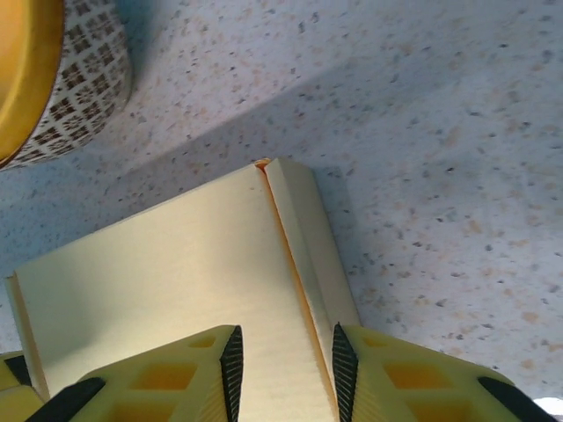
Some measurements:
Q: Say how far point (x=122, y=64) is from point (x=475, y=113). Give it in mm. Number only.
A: 146
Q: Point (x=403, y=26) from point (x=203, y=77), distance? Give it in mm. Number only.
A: 90
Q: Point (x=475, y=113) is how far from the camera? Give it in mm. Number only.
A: 121
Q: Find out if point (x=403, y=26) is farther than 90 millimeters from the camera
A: Yes
